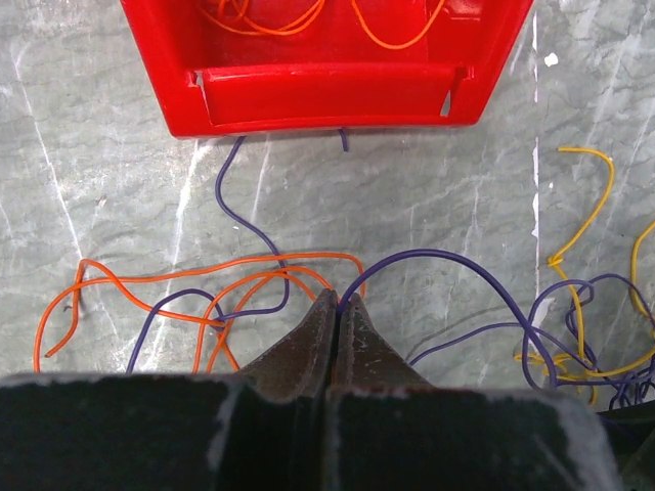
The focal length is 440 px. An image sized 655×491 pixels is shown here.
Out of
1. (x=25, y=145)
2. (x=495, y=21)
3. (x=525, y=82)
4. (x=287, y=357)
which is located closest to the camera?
(x=287, y=357)

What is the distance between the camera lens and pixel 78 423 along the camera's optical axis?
0.03 metres

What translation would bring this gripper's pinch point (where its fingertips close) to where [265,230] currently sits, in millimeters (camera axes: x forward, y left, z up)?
(54, 33, 25)

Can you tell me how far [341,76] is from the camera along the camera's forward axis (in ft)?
0.50

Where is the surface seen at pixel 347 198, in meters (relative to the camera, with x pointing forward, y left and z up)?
(0.205, -0.010, 0.022)

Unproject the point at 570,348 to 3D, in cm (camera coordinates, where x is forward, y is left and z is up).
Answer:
(23.1, -13.3, -5.6)

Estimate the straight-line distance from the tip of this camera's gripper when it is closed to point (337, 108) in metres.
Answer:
0.07

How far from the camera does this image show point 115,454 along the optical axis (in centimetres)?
3.2

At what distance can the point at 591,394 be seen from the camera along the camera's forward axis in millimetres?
236

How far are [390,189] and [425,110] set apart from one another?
4.7 centimetres

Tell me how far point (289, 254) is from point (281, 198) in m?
0.03

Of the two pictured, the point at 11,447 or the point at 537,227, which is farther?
the point at 537,227

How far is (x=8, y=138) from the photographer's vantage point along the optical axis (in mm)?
186

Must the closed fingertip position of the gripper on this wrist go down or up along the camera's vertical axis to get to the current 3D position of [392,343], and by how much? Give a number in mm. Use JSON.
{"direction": "down", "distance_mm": 30}

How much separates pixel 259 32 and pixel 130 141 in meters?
0.07

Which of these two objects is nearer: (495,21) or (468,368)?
(495,21)

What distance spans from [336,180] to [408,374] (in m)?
0.14

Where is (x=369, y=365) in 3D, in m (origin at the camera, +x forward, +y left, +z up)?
(0.084, -0.008, -0.023)

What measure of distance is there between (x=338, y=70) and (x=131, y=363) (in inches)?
6.10

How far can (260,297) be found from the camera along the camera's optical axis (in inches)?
8.16

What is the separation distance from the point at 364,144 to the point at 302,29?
5.5cm

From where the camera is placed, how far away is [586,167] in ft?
0.71

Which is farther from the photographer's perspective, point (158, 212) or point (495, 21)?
point (158, 212)

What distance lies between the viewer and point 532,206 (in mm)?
217

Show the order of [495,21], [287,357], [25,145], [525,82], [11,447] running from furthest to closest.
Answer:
1. [525,82]
2. [25,145]
3. [495,21]
4. [287,357]
5. [11,447]

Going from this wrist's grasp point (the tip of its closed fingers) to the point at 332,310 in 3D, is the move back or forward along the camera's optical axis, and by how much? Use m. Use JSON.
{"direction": "back", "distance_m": 0.028}

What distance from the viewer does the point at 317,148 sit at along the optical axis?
0.20 m
